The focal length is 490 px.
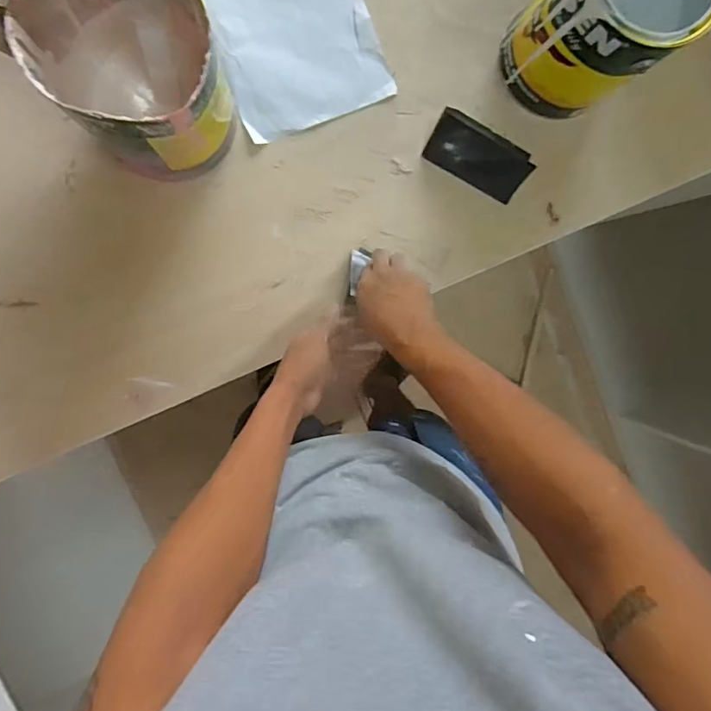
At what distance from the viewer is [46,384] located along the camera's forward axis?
2.109 feet

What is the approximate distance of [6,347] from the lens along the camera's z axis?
0.634 meters

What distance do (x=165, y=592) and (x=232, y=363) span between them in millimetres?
343

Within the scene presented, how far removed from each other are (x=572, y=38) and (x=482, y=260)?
0.282 metres

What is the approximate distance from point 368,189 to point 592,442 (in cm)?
127.1

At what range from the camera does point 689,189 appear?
92.4 centimetres

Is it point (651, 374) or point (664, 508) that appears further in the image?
point (664, 508)

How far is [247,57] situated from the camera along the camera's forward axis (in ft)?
1.984

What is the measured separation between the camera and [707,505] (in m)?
1.253

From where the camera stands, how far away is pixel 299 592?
360mm

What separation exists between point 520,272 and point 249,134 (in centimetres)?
105.6

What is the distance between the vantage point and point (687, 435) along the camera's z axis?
4.044 feet

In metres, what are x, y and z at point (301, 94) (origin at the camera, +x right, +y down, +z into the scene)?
(-0.072, -0.350, 0.625)

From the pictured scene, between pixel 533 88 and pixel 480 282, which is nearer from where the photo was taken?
pixel 533 88

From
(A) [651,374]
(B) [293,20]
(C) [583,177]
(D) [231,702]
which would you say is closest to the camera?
(D) [231,702]

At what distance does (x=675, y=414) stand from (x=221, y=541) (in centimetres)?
123.6

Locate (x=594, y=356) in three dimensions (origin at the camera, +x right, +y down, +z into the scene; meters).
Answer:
(0.705, -0.004, 1.444)

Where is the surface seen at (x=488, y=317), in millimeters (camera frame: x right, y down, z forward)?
(414, -124, 1516)

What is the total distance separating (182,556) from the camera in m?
0.382

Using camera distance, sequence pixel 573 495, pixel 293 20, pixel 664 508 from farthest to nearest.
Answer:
pixel 664 508 > pixel 293 20 > pixel 573 495

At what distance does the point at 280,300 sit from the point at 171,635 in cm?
41.8

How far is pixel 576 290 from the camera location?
1395 mm

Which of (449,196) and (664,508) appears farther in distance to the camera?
(664,508)
